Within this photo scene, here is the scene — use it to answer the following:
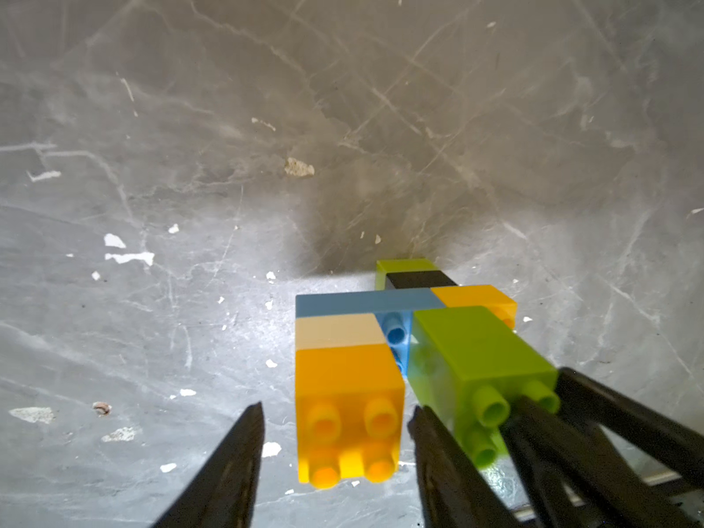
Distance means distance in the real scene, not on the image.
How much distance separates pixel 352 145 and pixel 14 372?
0.222 meters

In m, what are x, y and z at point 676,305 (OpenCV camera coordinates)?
(0.240, 0.028, 0.236)

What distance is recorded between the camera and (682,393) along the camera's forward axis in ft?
0.893

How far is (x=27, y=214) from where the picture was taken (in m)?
0.132

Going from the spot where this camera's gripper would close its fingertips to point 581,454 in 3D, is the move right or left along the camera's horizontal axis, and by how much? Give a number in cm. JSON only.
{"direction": "right", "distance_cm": 6.4}

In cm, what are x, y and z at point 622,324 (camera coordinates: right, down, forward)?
(19.9, 4.2, 23.2)

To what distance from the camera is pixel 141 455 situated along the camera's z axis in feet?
0.617

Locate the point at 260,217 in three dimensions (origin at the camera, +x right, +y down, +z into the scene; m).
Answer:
(-0.050, -0.024, 0.155)

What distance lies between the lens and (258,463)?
0.302ft

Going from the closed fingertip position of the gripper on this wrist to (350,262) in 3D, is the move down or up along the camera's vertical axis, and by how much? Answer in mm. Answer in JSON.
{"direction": "up", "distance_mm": 50}

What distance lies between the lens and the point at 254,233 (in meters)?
0.157

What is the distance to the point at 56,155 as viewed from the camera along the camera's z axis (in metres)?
0.128

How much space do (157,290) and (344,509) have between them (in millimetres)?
216

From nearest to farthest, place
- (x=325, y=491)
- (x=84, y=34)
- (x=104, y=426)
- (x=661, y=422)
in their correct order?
1. (x=661, y=422)
2. (x=84, y=34)
3. (x=104, y=426)
4. (x=325, y=491)

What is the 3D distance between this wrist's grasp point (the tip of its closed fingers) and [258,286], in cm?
9.3

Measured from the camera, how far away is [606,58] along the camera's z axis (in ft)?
0.542

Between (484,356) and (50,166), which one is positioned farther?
(50,166)

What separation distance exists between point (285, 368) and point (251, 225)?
3.52 inches

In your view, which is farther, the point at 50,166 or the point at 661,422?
the point at 50,166

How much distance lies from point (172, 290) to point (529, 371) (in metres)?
0.168

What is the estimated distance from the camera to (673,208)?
0.206 metres

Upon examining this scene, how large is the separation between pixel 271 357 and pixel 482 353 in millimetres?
128

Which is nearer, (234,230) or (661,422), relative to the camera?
(661,422)

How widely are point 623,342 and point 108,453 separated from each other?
371mm

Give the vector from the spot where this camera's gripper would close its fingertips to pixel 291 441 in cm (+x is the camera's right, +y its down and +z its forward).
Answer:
(-3.8, 6.9, 11.2)

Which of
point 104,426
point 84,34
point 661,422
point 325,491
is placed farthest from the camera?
point 325,491

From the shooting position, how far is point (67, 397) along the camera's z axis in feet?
0.543
